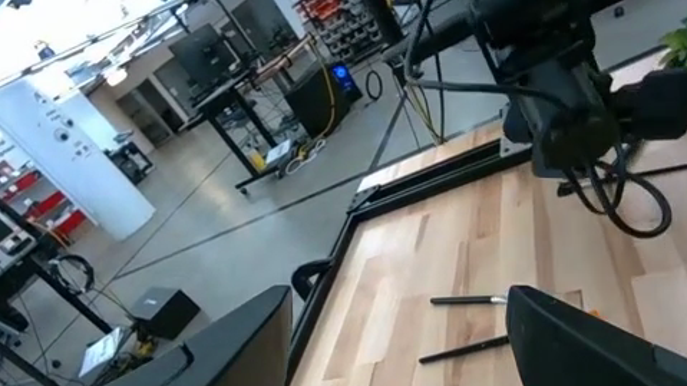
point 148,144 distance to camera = 600 centimetres
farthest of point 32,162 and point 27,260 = Point 32,162
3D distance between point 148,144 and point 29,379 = 332 centimetres
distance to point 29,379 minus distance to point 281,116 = -210 centimetres
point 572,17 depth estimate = 36 centimetres
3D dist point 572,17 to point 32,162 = 592 centimetres
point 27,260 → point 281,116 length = 309 centimetres
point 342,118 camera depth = 504 centimetres
